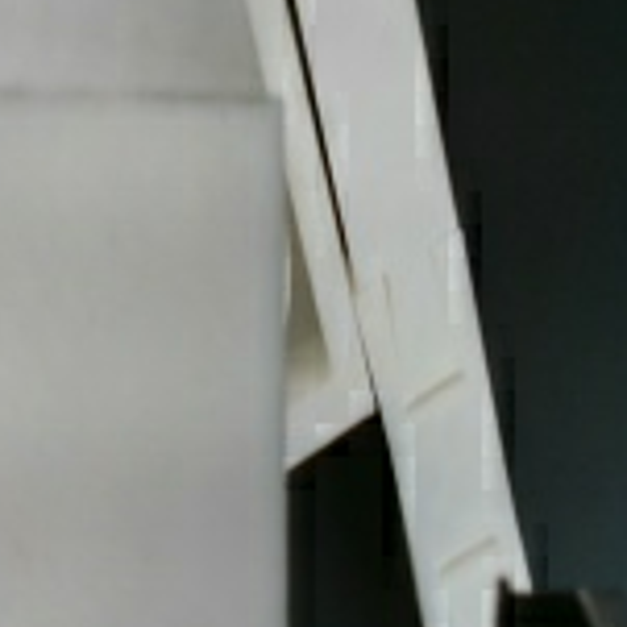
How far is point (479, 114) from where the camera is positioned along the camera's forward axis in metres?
0.15

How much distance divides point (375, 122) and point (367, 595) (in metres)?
0.07

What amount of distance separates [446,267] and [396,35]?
26 millimetres

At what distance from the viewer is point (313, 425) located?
0.12 metres

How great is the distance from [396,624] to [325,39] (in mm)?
88

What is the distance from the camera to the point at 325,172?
120mm

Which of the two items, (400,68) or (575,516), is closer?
(400,68)

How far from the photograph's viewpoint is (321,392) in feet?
0.41

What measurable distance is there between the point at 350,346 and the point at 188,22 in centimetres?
5.4

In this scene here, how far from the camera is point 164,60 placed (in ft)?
0.47

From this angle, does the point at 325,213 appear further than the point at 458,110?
No

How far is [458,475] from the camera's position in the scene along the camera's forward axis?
12.8 centimetres

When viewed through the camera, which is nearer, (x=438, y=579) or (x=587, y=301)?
(x=438, y=579)

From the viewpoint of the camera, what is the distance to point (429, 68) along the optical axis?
0.15 m

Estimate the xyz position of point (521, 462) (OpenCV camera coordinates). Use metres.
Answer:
(0.050, 0.020, 0.159)

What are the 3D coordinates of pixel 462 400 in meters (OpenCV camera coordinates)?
(0.029, 0.009, 0.126)

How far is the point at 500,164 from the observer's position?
0.492 feet

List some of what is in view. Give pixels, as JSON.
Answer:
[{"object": "blurred white block", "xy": [101, 367]}]
